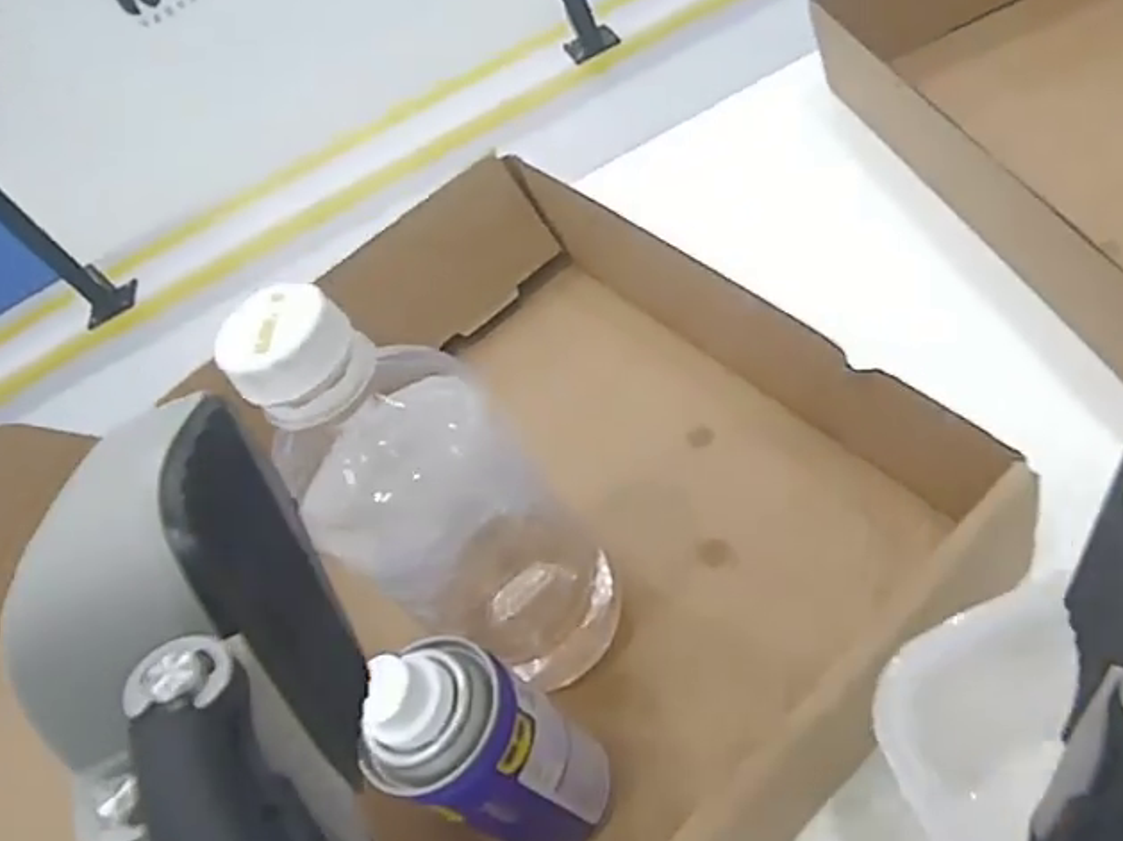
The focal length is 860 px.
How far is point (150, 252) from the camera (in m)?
2.29
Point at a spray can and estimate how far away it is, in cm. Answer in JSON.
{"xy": [486, 747], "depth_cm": 22.2}
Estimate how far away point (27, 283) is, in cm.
219.1
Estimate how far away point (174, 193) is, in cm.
220.9
